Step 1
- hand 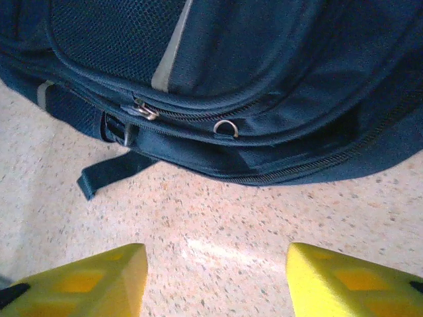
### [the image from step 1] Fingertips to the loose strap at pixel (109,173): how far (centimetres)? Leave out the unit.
19.1

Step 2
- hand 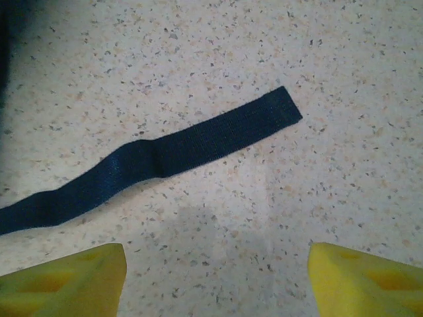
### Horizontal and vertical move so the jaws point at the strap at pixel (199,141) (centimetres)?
1.0 to the left, then 1.4 up

